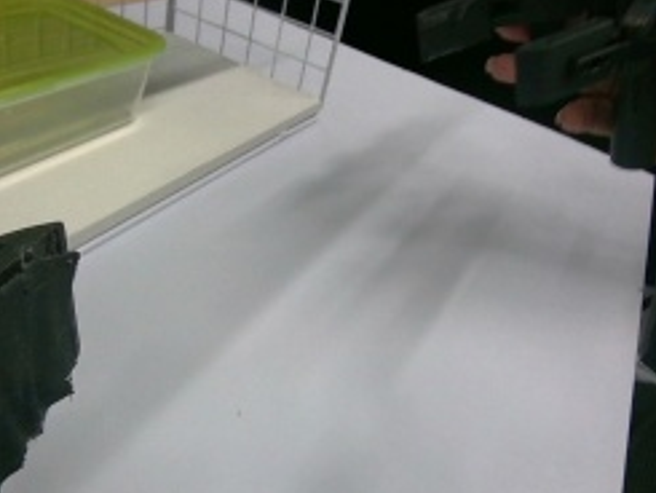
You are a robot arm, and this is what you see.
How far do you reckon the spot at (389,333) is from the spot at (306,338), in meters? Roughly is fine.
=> 0.04 metres
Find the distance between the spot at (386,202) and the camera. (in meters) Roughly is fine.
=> 0.38 metres
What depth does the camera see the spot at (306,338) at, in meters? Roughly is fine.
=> 0.27 metres
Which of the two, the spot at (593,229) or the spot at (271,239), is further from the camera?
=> the spot at (593,229)
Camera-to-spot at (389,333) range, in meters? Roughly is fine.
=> 0.28 metres
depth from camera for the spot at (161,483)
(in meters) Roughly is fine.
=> 0.20 metres
